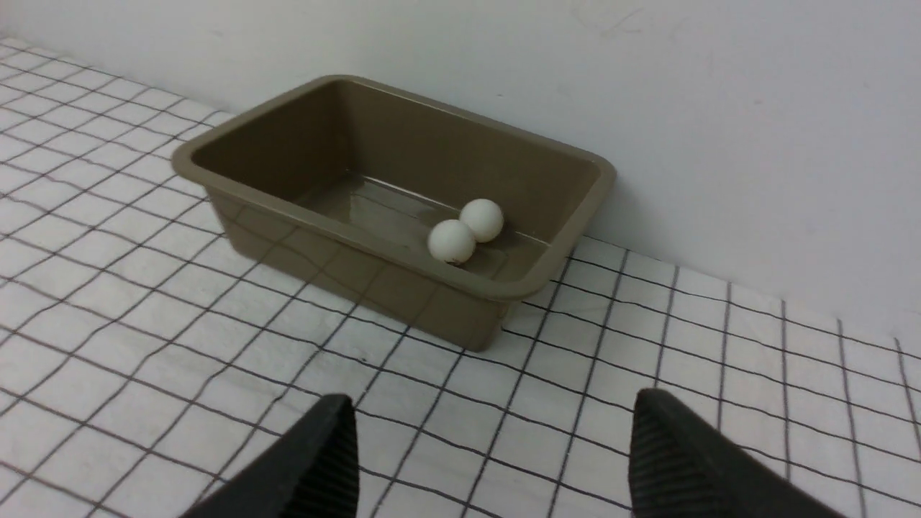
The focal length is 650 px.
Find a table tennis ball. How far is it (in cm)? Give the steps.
Location: (481, 214)
Edge pixels: (470, 201), (497, 235)
Size in pixels = √((497 - 470)² + (235 - 201)²) = 43 px
True size ≈ 3.9 cm
Distance from the camera = focal length × true size / size in pixels = 650 × 3.9 / 43 = 59.0 cm
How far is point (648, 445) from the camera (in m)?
0.109
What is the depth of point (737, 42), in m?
0.495
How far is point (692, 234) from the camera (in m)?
0.598
